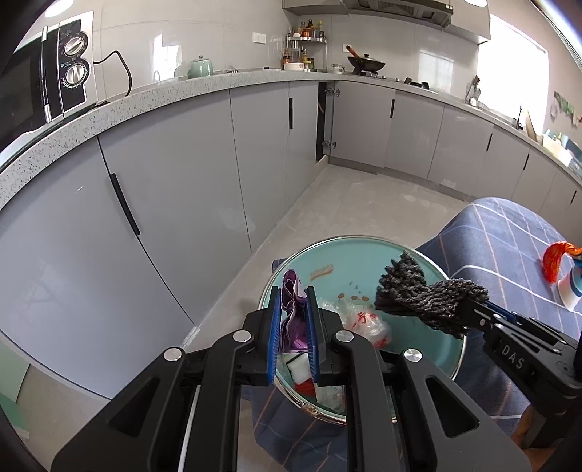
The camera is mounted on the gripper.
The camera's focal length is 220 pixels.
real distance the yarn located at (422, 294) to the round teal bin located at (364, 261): 14.4 cm.
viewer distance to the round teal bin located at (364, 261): 29.4 cm.
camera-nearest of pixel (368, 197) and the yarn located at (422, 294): The yarn located at (422, 294).
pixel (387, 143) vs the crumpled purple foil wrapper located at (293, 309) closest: The crumpled purple foil wrapper located at (293, 309).
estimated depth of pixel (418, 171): 152.7 cm.
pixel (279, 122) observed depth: 82.4 cm.
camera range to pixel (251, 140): 70.0 cm.
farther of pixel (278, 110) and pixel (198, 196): Pixel (278, 110).
